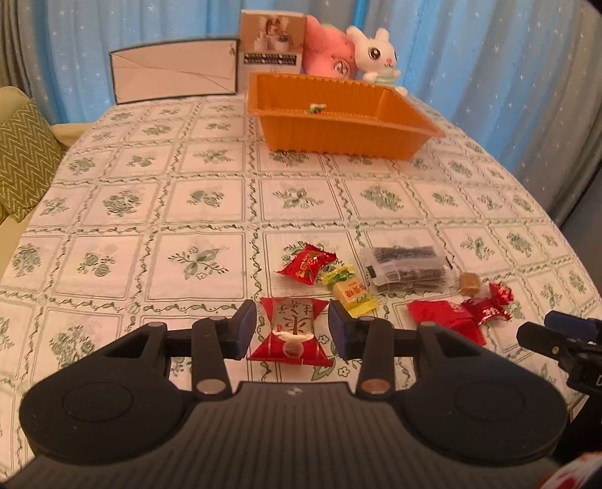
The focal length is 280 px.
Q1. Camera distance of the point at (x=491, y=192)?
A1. 386 mm

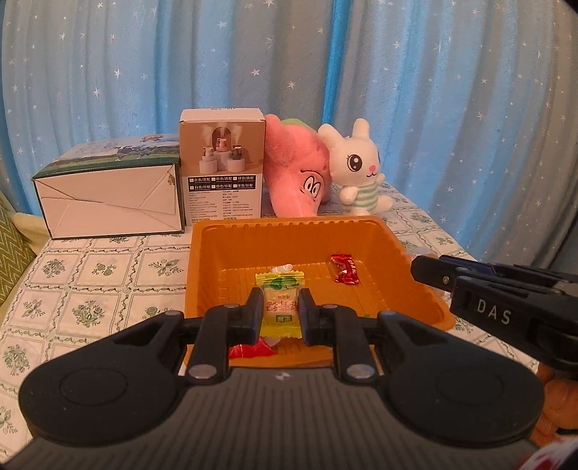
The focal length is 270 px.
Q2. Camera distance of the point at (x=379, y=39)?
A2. 495 mm

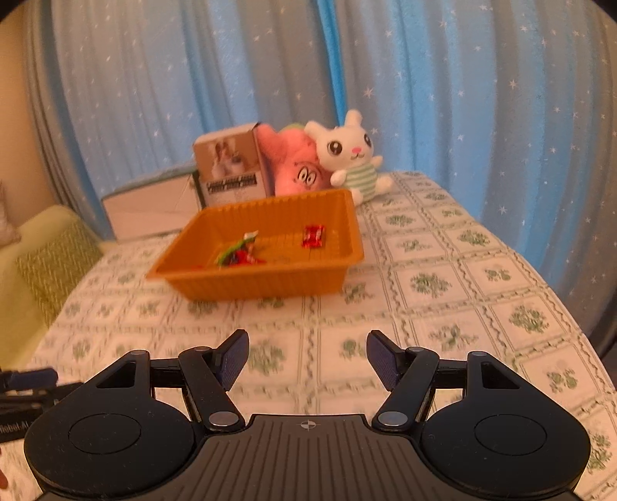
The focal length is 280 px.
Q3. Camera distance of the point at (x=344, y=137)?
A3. 510 mm

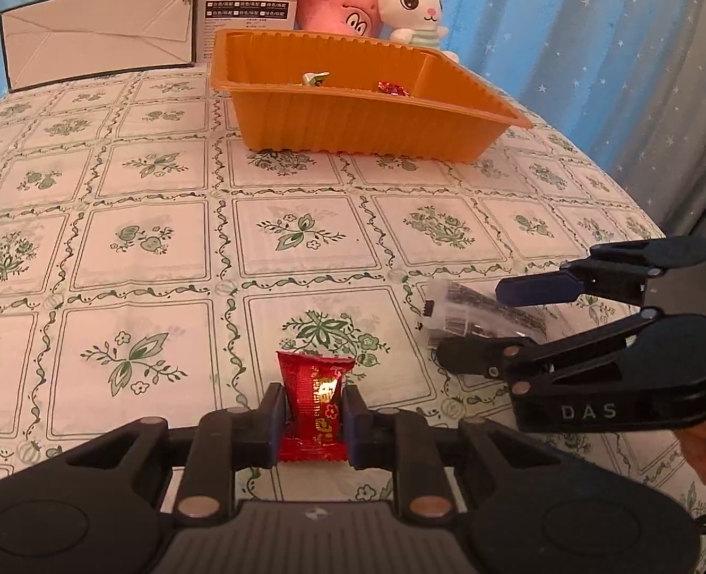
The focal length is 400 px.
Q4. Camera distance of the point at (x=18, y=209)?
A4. 213 mm

